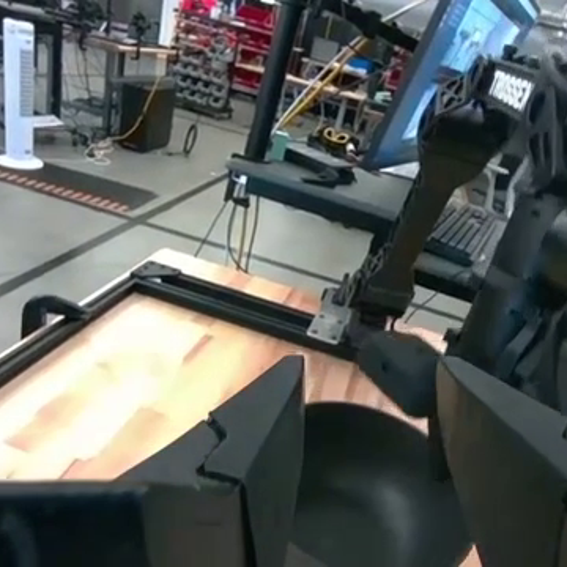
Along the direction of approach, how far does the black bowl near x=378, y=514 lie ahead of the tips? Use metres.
0.22 metres.
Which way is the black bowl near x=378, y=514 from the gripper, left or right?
Right.
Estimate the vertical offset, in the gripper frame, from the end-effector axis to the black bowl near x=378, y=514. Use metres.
Down by 0.25 metres.
